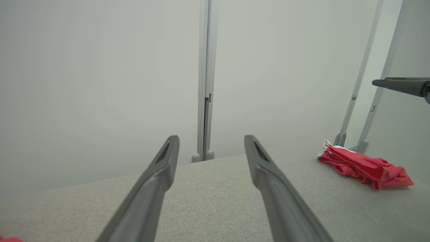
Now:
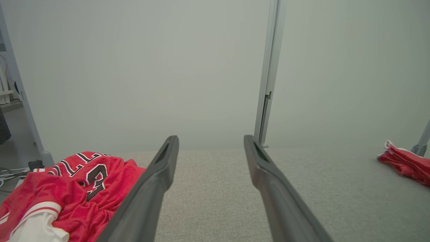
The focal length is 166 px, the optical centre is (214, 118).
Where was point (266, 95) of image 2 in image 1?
[206, 98]
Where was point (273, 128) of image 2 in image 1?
[217, 133]
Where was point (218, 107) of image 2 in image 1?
[150, 115]
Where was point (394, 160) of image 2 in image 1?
[334, 160]
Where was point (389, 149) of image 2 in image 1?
[328, 149]
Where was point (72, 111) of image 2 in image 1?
out of view
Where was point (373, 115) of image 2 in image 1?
[303, 111]
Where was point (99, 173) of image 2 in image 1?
out of view
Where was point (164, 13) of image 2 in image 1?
out of view
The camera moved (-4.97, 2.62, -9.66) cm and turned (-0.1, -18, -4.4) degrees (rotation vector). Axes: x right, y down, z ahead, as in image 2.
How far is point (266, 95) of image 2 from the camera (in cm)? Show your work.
Match in image 1: (206, 98)
Lens distortion: small
Without the rotation = (206, 98) rotated by (0.1, 18, 4.4) degrees = (261, 98)
Parallax in x = 261 − 266 = -5 px, too small to triangulate
Estimated depth ≈ 75.2 cm
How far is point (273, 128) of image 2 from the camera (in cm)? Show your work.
Match in image 1: (217, 133)
Lens distortion: small
Without the rotation = (217, 133) rotated by (0.1, 18, 4.4) degrees = (270, 136)
Parallax in y = 136 − 128 = 8 px, too small to triangulate
Estimated depth ≈ 80.4 cm
